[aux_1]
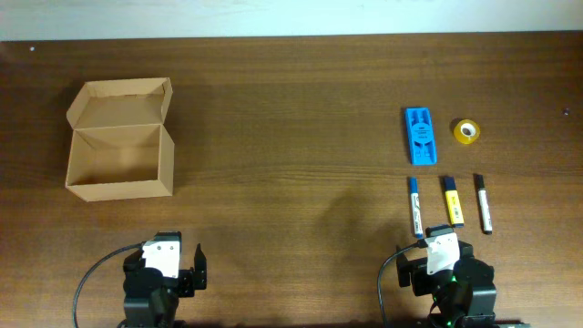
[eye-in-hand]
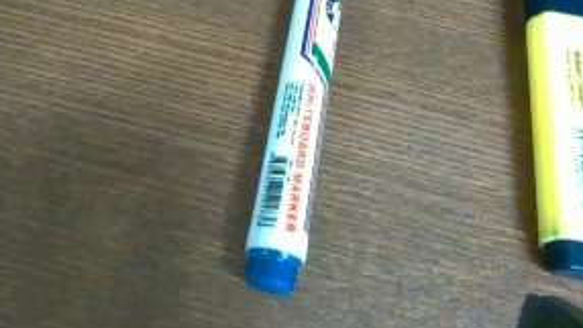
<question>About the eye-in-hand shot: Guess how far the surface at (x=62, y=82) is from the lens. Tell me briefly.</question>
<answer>Its depth is about 19.1 cm.</answer>
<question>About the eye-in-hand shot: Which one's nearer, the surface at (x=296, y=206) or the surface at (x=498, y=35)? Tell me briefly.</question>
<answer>Should be the surface at (x=296, y=206).</answer>
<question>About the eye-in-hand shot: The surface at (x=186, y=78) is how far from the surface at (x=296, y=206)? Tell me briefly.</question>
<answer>They're about 5.5 cm apart.</answer>
